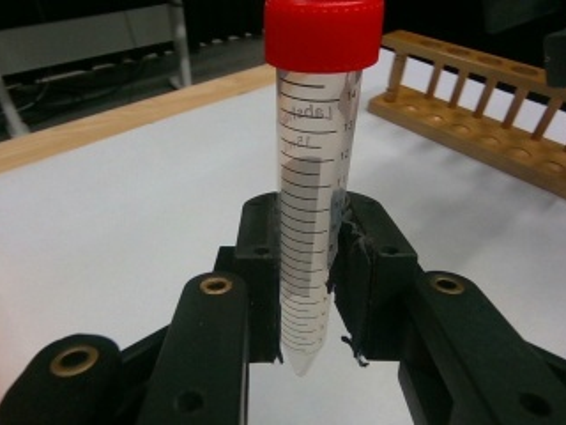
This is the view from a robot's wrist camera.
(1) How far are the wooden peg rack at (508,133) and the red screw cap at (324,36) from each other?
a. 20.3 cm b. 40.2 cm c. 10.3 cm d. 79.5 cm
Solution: b
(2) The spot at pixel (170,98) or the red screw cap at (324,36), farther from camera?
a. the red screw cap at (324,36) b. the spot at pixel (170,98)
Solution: b
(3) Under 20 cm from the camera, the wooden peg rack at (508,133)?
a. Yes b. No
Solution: b
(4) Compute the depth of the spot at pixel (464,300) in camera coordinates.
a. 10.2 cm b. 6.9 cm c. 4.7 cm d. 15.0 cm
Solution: b
